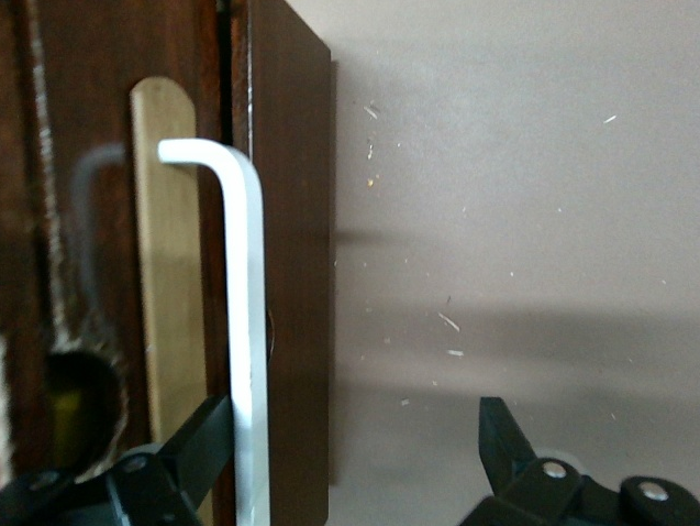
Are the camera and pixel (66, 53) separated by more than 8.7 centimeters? Yes
